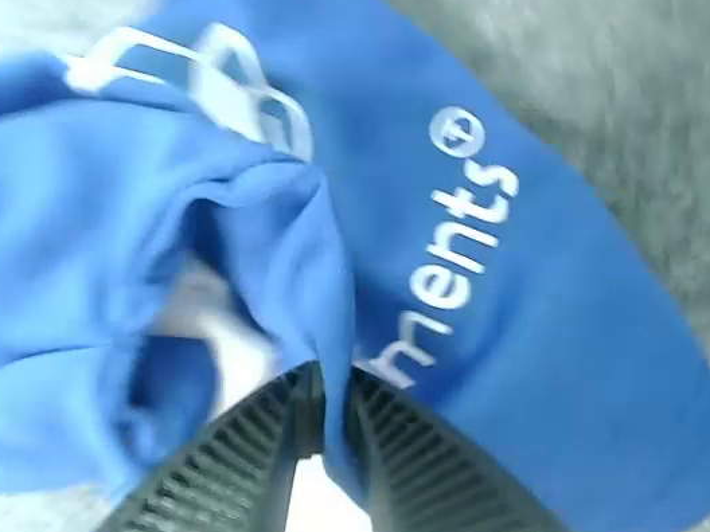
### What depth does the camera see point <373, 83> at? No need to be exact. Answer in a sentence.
From the viewpoint of this photo, point <373, 83> is 171 mm away.

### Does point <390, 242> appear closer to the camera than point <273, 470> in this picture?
No.

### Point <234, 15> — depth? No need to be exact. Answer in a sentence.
The z-distance from the camera to point <234, 15> is 177 mm.

